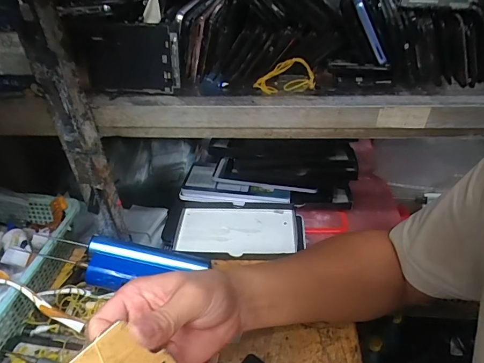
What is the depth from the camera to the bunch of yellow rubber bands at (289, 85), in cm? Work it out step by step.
Opposite edges: (253, 84), (314, 78)
True size across the view ≈ 6.9 cm
Size in the image = sqrt((314 - 253)^2 + (84 - 78)^2) = 61 px
Focal length ≈ 350 px
Depth = focal length * true size / size in the image = 350 * 6.9 / 61 = 39.6 cm
